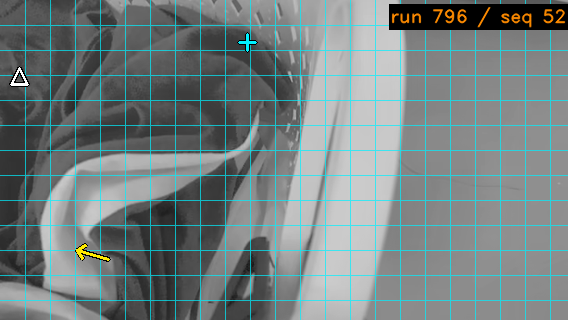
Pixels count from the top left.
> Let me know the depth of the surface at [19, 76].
179 millimeters.
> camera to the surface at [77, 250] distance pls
129 millimeters.
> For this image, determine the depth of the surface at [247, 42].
148 millimeters.
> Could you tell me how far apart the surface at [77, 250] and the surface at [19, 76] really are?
101 millimeters.
